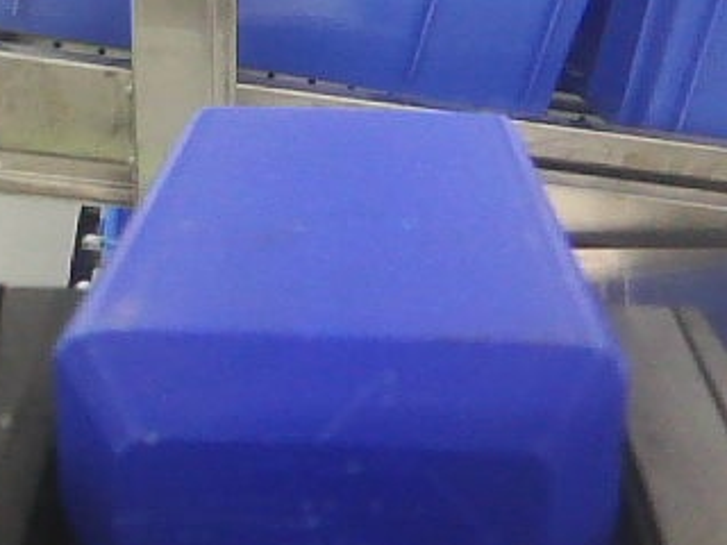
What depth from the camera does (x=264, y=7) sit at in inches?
30.21

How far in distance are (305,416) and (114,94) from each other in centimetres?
66.1

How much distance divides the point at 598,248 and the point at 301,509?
720mm

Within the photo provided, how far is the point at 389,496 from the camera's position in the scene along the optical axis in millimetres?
82

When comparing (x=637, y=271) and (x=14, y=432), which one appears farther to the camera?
(x=637, y=271)

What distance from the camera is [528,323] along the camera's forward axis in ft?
0.27

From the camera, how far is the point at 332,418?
0.08m

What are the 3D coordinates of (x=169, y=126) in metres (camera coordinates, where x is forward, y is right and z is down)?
(0.675, -0.119, -0.089)

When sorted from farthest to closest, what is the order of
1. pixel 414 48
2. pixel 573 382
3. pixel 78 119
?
1. pixel 414 48
2. pixel 78 119
3. pixel 573 382

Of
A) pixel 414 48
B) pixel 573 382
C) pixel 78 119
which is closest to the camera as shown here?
pixel 573 382

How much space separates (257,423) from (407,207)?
0.03 metres

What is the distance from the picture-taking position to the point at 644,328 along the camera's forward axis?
0.359 feet

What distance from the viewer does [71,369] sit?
0.267ft

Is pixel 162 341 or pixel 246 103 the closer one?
pixel 162 341

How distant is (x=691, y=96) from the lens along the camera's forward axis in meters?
0.83

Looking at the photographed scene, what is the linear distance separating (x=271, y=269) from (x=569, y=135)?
723 mm

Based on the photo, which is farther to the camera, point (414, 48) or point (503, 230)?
point (414, 48)

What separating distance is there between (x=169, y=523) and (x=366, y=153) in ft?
0.17

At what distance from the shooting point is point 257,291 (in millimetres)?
87

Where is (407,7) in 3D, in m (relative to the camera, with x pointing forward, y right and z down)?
(0.795, 0.032, -0.190)

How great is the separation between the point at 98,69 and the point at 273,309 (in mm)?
652

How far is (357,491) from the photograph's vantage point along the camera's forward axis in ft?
0.27

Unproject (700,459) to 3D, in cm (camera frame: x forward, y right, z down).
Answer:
(9.1, 2.6, 1.4)
